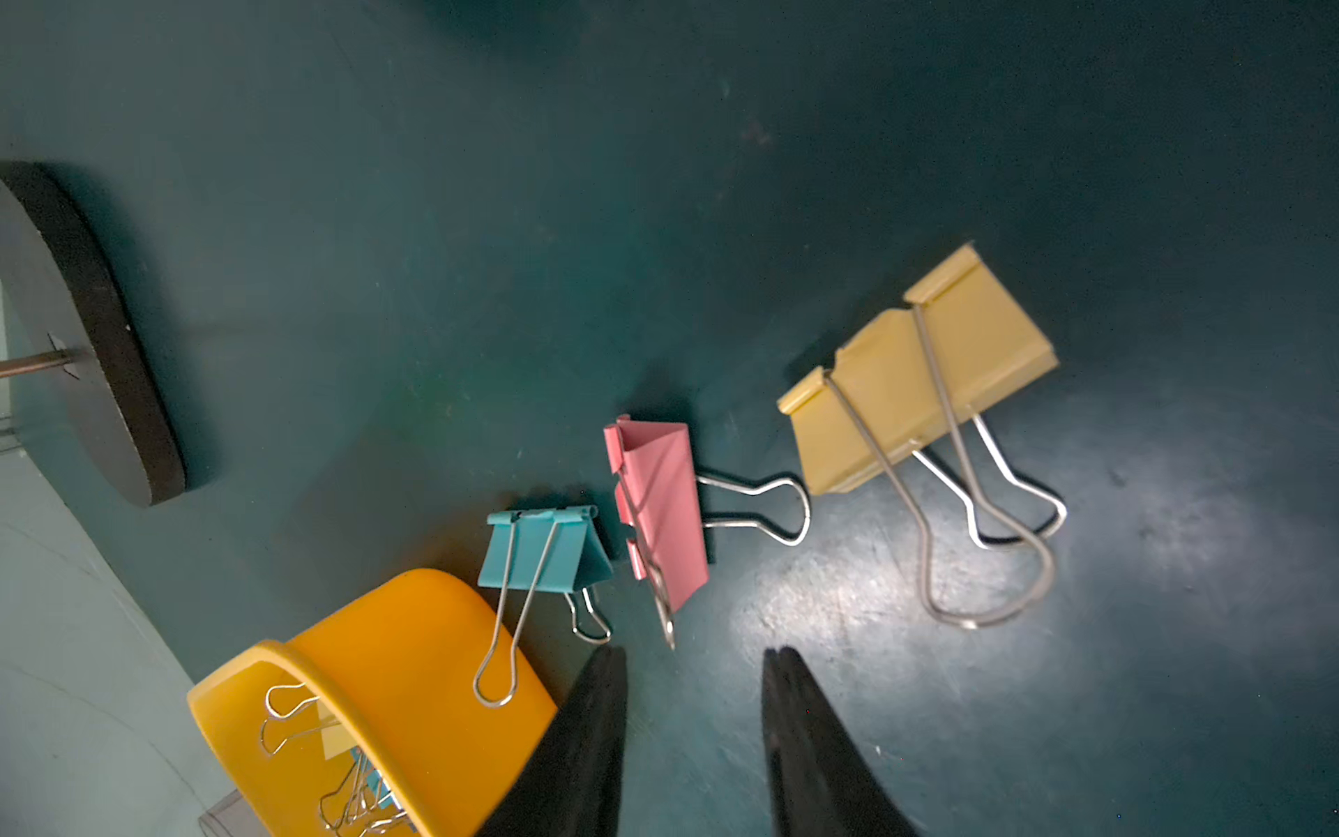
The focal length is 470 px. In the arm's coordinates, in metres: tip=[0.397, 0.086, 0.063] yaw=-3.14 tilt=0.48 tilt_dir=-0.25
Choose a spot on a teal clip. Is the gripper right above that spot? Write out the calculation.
Teal clip: at (543, 547)
Where the gripper would land: (686, 676)
Offset right in the picture ~ -0.076 m
Offset up in the picture ~ -0.021 m, ignoring height (the point only appears above the landing spot because of the viewpoint)
Picture right, in the arm's axes = (cos(yaw), sin(yaw)) = (cos(-3.14), sin(-3.14)) = (-1.000, -0.002)
Picture up, in the arm's axes = (-sin(yaw), cos(yaw)) = (0.002, -1.000)
Move = offset right * picture right + offset up * picture up = -0.076 * (-1.000, -0.002) + (-0.021) * (0.002, -1.000) = (0.076, 0.021) m
Target = tip + move = (0.397, 0.086) + (0.076, 0.021) = (0.473, 0.107) m
Distance to move = sqrt(0.076**2 + 0.021**2) = 0.079 m
Lined up (within 0.02 m)? 0.079 >= 0.02, so no
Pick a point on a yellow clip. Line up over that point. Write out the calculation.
Yellow clip: at (912, 370)
Where the gripper would land: (686, 676)
Offset right in the picture ~ 0.032 m
Offset up in the picture ~ 0.055 m
Picture right, in the arm's axes = (cos(yaw), sin(yaw)) = (cos(-3.14), sin(-3.14)) = (-1.000, -0.002)
Picture up, in the arm's axes = (-sin(yaw), cos(yaw)) = (0.002, -1.000)
Move = offset right * picture right + offset up * picture up = 0.032 * (-1.000, -0.002) + 0.055 * (0.002, -1.000) = (-0.032, -0.055) m
Target = tip + move = (0.397, 0.086) + (-0.032, -0.055) = (0.365, 0.031) m
Distance to move = sqrt((-0.032)**2 + (-0.055)**2) = 0.064 m
Lined up already (within 0.02 m)? 0.064 >= 0.02, so no
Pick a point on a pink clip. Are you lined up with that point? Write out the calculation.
Pink clip: at (666, 508)
Where the gripper would land: (686, 676)
Offset right in the picture ~ -0.025 m
Offset up in the picture ~ 0.009 m
Picture right, in the arm's axes = (cos(yaw), sin(yaw)) = (cos(-3.14), sin(-3.14)) = (-1.000, -0.002)
Picture up, in the arm's axes = (-sin(yaw), cos(yaw)) = (0.002, -1.000)
Move = offset right * picture right + offset up * picture up = -0.025 * (-1.000, -0.002) + 0.009 * (0.002, -1.000) = (0.025, -0.009) m
Target = tip + move = (0.397, 0.086) + (0.025, -0.009) = (0.422, 0.077) m
Distance to move = sqrt(0.025**2 + (-0.009)**2) = 0.027 m
Lined up (within 0.02 m)? 0.027 >= 0.02, so no
